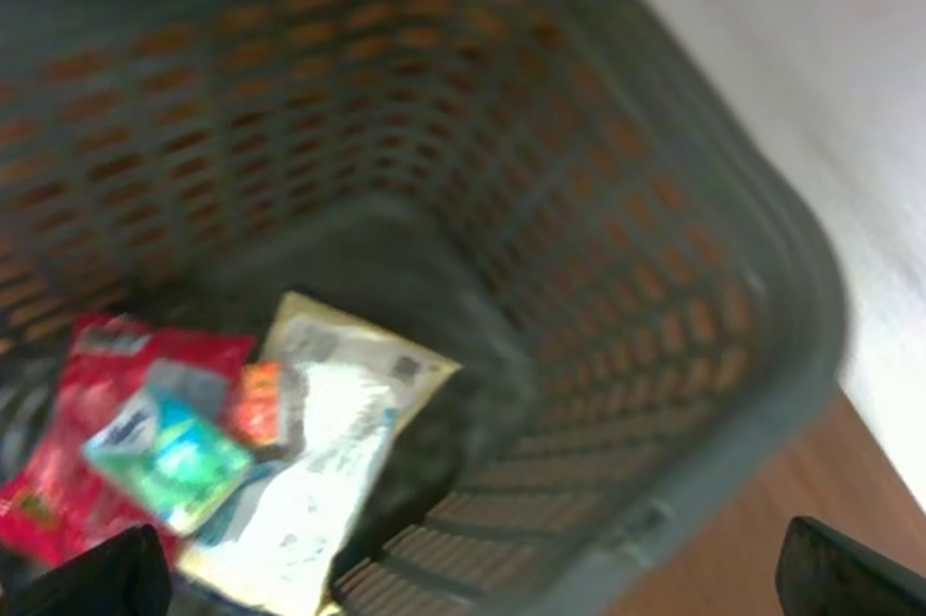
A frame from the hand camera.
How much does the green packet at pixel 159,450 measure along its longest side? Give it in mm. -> ~76 mm
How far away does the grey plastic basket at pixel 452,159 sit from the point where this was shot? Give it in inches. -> ~17.2 in
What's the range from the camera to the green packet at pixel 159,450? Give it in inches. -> ~13.1 in
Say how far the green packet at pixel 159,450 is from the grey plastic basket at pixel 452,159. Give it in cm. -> ~26.3 cm
